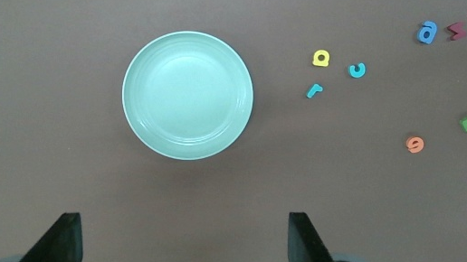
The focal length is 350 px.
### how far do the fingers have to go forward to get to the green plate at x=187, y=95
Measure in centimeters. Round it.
39 centimeters

